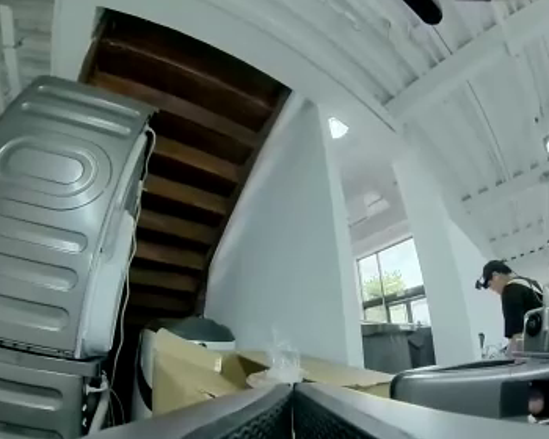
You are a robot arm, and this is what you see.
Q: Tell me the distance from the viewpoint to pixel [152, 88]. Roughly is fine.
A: 1.37 meters
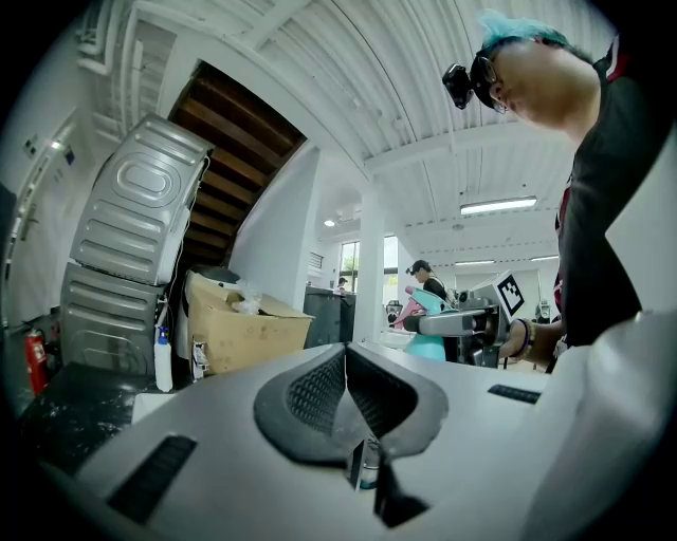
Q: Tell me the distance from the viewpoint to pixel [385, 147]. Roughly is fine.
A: 1.51 meters
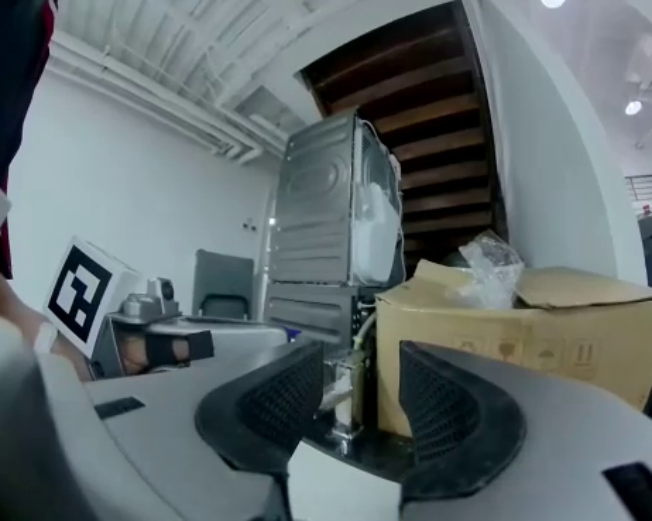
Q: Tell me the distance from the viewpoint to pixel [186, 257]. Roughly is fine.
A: 1.96 meters
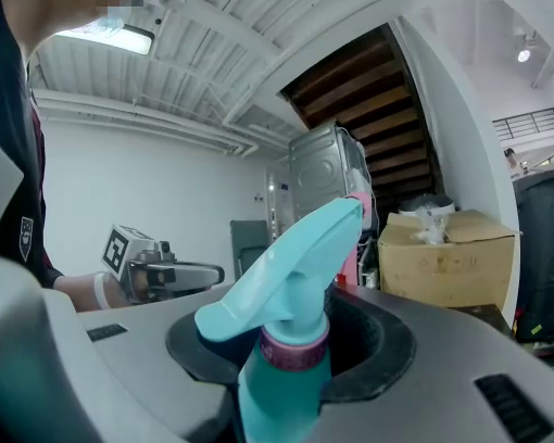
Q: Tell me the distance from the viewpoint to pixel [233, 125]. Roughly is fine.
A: 1.87 meters
